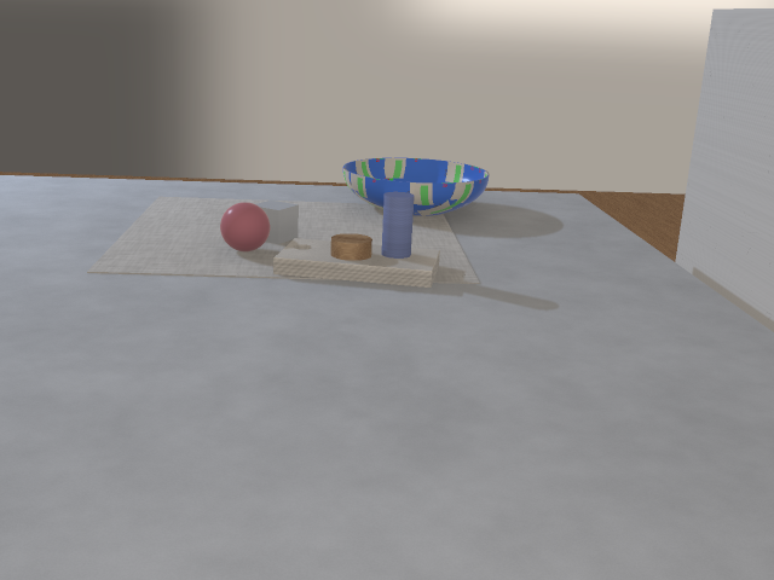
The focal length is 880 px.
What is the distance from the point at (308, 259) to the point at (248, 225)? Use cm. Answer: 7.4 cm
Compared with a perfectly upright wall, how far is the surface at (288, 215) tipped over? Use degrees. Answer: 1 deg
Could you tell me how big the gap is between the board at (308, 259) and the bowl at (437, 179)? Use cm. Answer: 14.8 cm
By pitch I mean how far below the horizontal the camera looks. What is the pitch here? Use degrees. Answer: 17 deg
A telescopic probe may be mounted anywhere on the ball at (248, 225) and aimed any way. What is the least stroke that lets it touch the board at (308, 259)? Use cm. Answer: 2.2 cm
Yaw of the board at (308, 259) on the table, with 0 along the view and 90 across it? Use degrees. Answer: 82 deg
